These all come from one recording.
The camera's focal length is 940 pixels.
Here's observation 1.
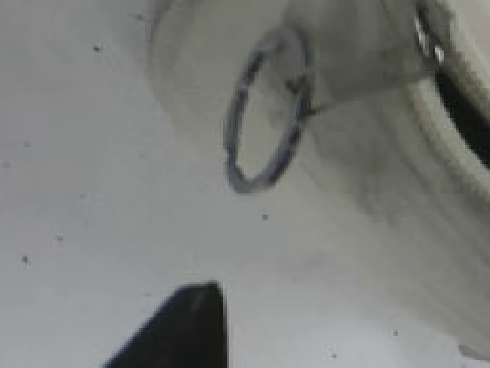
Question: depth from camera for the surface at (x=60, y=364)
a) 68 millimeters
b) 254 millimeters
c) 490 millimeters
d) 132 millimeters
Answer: b

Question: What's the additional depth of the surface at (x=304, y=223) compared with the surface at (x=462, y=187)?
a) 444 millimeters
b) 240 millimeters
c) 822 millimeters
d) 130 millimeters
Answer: d

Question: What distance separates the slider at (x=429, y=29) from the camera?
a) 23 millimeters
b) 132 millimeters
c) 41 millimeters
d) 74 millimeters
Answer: b

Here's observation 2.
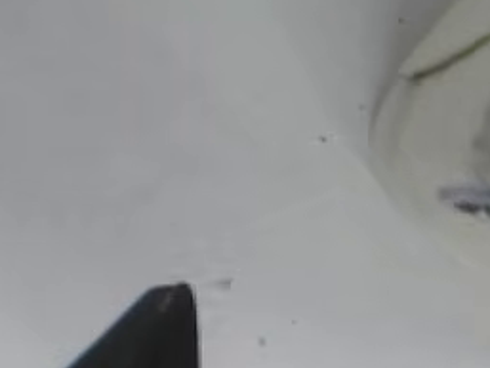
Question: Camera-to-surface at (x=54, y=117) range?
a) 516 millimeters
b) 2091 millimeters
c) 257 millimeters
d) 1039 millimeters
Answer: c

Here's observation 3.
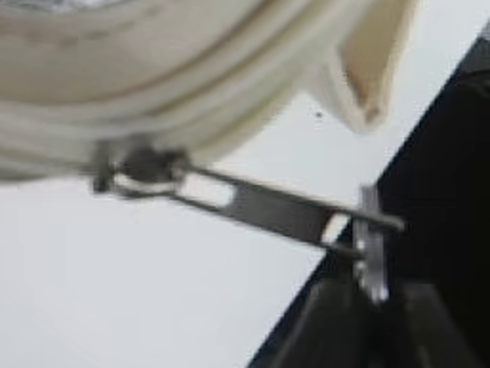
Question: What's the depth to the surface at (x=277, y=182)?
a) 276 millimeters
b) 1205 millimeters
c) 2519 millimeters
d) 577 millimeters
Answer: a

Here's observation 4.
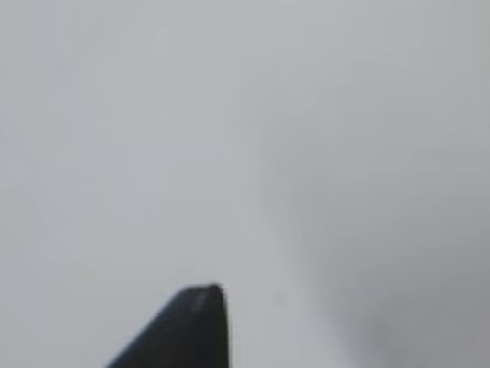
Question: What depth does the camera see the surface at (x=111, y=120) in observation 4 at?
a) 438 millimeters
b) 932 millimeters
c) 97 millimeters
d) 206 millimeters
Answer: a

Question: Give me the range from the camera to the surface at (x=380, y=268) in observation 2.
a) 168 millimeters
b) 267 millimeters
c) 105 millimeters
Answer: b

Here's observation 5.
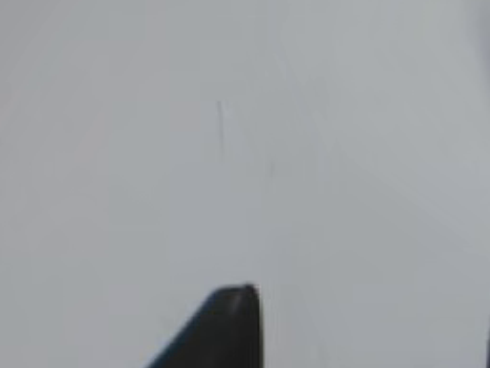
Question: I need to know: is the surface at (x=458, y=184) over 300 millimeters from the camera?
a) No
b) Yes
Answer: b

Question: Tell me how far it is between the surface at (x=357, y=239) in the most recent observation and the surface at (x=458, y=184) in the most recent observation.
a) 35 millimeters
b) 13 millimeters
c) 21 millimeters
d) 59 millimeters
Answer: d

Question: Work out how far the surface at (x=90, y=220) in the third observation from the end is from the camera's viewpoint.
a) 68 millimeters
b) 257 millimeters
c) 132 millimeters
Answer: b

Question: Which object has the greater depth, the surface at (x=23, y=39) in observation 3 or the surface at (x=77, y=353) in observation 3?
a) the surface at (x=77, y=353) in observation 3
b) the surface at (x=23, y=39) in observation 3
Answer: a

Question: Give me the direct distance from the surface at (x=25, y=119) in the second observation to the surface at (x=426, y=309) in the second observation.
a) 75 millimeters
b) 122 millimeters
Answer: b

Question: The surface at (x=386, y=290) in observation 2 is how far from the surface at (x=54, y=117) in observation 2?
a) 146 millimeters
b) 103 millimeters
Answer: b

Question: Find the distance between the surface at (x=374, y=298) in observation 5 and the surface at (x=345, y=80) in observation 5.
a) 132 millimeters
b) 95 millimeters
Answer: a

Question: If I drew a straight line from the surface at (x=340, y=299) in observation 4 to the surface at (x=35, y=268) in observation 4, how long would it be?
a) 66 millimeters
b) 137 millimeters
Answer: b

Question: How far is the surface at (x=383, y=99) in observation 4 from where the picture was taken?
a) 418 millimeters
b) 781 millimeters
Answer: a

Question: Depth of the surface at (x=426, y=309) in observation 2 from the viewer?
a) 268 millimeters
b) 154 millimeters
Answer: a

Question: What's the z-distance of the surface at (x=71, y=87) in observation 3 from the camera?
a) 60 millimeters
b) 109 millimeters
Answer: b

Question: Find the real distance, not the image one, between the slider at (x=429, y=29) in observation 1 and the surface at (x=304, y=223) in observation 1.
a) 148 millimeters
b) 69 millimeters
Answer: a

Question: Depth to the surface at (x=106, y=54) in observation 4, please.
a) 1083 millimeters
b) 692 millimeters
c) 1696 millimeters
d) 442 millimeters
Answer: d

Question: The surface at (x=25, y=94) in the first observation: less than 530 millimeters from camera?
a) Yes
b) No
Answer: a

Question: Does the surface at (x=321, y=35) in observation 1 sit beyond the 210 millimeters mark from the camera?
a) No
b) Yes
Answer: a

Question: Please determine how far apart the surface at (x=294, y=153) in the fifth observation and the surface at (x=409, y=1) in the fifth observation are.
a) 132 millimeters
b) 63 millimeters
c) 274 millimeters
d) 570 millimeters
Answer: a

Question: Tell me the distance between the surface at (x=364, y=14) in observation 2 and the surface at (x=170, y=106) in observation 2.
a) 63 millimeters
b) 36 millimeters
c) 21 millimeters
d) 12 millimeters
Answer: a

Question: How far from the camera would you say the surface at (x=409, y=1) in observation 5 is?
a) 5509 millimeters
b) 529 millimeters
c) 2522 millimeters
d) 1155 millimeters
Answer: b

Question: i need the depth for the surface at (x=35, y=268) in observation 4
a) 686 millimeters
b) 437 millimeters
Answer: b

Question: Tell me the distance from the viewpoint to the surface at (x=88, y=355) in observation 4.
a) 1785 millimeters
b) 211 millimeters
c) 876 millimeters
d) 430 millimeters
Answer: d

